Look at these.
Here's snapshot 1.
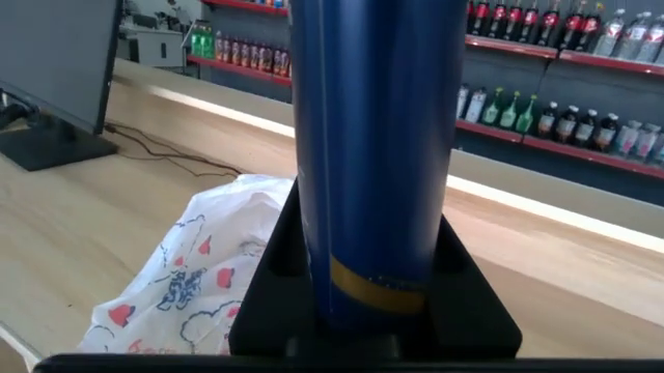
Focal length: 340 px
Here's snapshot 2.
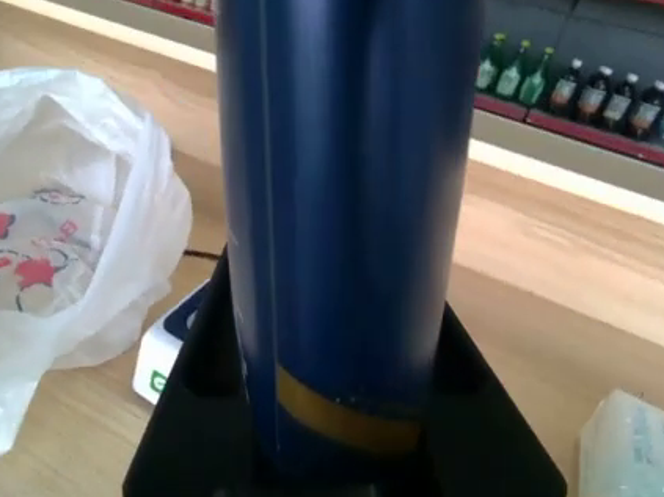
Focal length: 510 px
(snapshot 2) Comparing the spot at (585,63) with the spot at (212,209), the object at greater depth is the spot at (585,63).
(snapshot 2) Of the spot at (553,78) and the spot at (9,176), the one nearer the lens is the spot at (9,176).
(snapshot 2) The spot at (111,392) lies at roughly 331 millimeters from the camera.
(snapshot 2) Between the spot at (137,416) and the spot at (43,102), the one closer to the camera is the spot at (137,416).
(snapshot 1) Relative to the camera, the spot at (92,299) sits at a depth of 399 millimeters.
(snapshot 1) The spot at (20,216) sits 508 millimeters from the camera.
